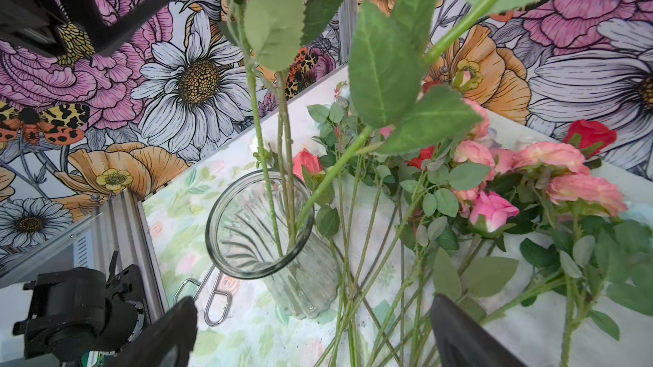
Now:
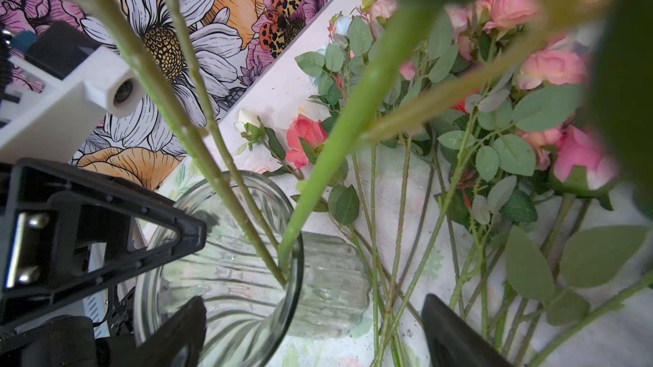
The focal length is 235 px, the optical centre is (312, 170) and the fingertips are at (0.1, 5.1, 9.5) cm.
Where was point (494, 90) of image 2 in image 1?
[438, 158]
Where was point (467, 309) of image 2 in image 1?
[406, 307]
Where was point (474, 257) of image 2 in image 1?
[415, 269]
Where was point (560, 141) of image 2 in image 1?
[476, 199]
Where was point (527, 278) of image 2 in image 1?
[445, 284]
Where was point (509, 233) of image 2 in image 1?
[437, 252]
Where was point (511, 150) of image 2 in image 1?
[444, 199]
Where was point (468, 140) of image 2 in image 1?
[419, 187]
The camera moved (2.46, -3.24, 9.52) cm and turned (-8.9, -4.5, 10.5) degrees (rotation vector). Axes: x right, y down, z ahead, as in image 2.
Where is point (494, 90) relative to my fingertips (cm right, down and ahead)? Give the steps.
In image 1: (438, 158)
Lens distortion: small
Corrected for the turn = (438, 158) rotated by (8.9, 4.5, -10.5) degrees = (459, 93)
Disparity in x = 459 − 494 = -35 px
Pixels from centre = 459 − 312 = 147 px
Depth = (focal length × move right − pixels from centre × move ahead) / disparity = (235 × 2.46 − 147 × 9.52) / (-35) = (578.1 − 1399.44) / (-35) = -821.34 / (-35) = 23.5 cm
Right of the camera ≈ 18.3 cm
Down from the camera ≈ -7.5 cm
Offset = (right, down, depth) − fingertips = (18.3, -7.5, 23.5) − (0.1, 5.1, 9.5) = (18.2, -12.6, 14.0) cm
Would closing now pinch that exact spot? no
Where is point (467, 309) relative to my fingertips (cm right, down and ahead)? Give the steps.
In image 1: (406, 307)
Lens distortion: small
Corrected for the turn = (406, 307) rotated by (8.9, 4.5, -10.5) degrees = (440, 246)
Disparity in y = 246 − 309 = -63 px
Pixels from centre = 246 − 170 = 76 px
Depth = (focal length × move down − pixels from centre × move ahead) / disparity = (235 × (-3.24) − 76 × 9.52) / (-63) = (-761.4 − 723.52) / (-63) = -1484.92 / (-63) = 23.6 cm
Right of the camera ≈ 15.7 cm
Down from the camera ≈ 13.1 cm
Offset = (right, down, depth) − fingertips = (15.7, 13.1, 23.6) − (0.1, 5.1, 9.5) = (15.6, 8.0, 14.1) cm
Would closing now pinch that exact spot? no
